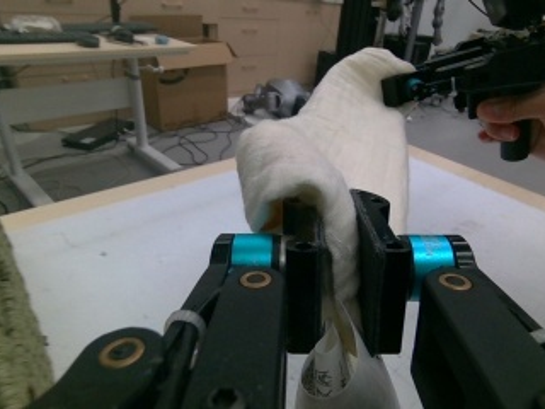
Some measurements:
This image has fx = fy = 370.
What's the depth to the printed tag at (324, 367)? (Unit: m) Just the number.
0.086

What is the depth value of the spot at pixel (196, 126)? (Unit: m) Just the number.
2.552

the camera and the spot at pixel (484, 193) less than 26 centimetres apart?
Nope.

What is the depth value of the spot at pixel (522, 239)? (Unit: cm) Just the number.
43.9

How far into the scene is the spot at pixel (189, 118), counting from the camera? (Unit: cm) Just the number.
252.4

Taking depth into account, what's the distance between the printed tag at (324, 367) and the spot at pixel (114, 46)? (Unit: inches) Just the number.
62.5

